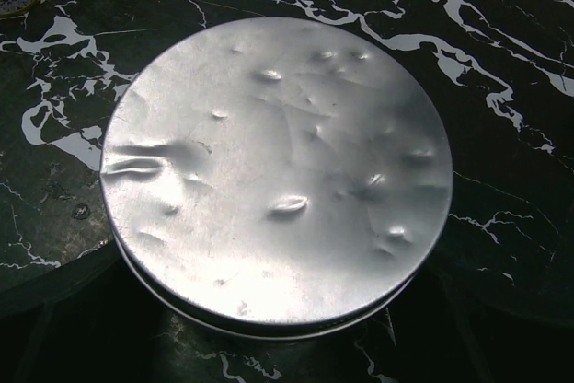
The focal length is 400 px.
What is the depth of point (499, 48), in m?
0.214
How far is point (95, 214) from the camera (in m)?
0.154
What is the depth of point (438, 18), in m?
0.219
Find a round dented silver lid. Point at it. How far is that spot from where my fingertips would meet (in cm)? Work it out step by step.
Where the fingertips would meet: pixel (272, 232), depth ≈ 14.9 cm
Round dented silver lid: pixel (276, 154), depth ≈ 9.1 cm
Ahead = object depth - fingertip depth = 9.1 - 14.9 = -5.8 cm
Right of the fingertips ≈ 0.2 cm
Down from the fingertips ≈ -2.5 cm
Straight-line distance = √(ahead² + right² + down²) = √((-5.8)² + 0.2² + (-2.5)²) = 6.3 cm
